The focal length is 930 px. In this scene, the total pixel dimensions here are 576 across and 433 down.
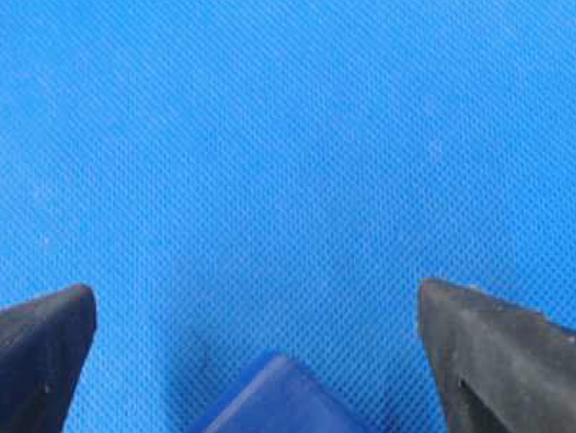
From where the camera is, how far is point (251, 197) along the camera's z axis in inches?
7.69

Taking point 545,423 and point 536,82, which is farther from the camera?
point 536,82

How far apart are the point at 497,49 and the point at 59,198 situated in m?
0.10

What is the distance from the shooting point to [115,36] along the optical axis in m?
0.21

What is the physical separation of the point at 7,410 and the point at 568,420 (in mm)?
68

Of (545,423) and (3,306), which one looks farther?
(3,306)

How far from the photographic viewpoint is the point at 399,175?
0.639 ft

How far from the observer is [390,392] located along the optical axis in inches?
7.21

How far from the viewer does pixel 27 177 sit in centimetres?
19.9

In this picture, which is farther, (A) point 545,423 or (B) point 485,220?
(B) point 485,220

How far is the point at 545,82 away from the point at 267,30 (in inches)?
2.36

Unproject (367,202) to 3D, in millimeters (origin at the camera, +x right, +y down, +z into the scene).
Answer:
(16, -3, 194)

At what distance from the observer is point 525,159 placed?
194mm

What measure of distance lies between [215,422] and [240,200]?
2.35 inches

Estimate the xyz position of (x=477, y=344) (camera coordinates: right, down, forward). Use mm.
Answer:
(27, 18, 131)

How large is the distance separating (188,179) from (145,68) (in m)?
0.03

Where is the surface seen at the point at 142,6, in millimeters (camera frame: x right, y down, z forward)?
(-32, -46, 208)

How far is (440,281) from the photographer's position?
6.25 inches

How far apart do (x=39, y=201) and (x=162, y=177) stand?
0.03 meters

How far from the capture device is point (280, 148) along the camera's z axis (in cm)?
19.8

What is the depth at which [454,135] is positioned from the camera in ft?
0.65
